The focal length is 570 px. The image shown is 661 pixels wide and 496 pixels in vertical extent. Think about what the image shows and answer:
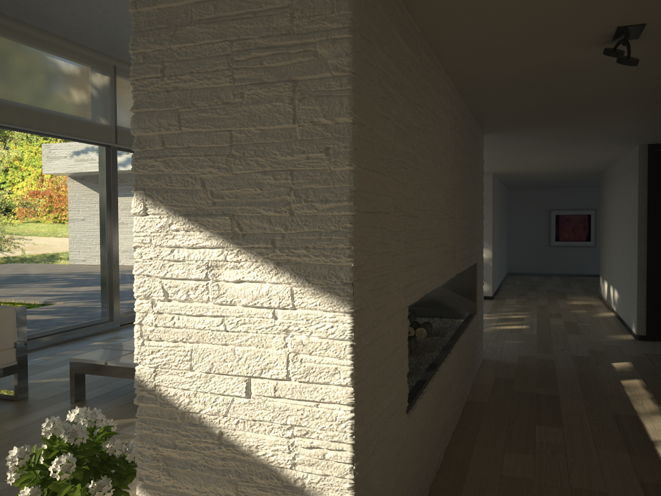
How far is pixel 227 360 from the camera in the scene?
1611 millimetres

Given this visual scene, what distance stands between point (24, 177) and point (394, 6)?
15.3 ft

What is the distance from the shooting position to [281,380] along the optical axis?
5.13 ft

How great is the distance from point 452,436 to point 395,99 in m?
2.07

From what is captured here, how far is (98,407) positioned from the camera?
147 inches

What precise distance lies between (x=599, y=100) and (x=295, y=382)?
9.87 ft

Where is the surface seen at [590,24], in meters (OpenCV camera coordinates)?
(1.01, -0.84, 2.22)

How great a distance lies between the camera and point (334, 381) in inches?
59.3

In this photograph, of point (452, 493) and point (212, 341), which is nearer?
point (212, 341)

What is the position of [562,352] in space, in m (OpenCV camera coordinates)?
(2.12, 1.02, 5.24)

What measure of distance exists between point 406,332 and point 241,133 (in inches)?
37.2

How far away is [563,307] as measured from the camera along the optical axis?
26.4 ft

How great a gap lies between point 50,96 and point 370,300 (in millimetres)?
5114

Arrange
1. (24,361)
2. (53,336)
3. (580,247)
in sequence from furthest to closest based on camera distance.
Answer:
(580,247) > (53,336) > (24,361)

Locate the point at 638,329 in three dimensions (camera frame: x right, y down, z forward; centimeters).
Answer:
(308, 89, 573)

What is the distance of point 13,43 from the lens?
5173 millimetres

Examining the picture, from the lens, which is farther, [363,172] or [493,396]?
[493,396]

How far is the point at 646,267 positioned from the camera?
5693mm

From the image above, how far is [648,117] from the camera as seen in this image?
4.19m

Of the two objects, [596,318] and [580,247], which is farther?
[580,247]

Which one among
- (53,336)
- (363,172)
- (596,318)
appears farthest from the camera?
(596,318)

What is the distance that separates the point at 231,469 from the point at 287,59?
3.76 ft

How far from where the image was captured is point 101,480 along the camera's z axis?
1795mm
